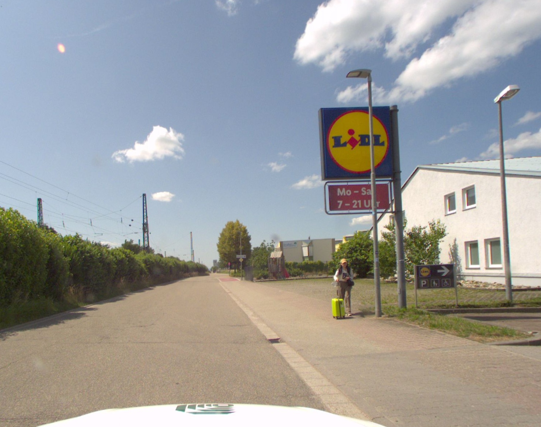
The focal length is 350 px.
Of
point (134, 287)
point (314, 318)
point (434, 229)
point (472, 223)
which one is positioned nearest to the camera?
point (314, 318)

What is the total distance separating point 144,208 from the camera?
50.3 meters

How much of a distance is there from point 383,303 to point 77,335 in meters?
9.40

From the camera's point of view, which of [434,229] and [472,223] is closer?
[472,223]

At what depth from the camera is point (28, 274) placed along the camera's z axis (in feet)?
34.8

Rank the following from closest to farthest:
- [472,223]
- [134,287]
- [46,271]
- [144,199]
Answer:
[46,271] → [472,223] → [134,287] → [144,199]

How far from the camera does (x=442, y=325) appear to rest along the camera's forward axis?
8.02m

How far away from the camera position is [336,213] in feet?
34.3

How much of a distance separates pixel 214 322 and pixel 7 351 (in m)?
5.23

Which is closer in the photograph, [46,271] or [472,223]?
[46,271]

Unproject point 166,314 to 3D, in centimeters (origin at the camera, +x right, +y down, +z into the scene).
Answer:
(-358, 337, 1134)

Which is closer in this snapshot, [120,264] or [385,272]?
[120,264]

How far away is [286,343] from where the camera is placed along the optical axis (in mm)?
7078

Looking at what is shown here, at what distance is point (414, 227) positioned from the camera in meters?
26.4

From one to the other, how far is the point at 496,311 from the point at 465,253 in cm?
1027

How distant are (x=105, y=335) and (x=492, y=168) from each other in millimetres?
18235

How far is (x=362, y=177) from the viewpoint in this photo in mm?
10819

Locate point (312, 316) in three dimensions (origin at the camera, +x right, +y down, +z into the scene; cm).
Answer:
(112, 294, 1032)

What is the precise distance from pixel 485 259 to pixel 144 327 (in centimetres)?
1694

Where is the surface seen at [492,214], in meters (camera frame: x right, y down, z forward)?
(9.80, 0.27, 18.86)

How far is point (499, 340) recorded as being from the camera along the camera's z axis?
21.5 feet

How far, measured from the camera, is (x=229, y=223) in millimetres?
74864

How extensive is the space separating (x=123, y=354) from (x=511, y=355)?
6051 millimetres
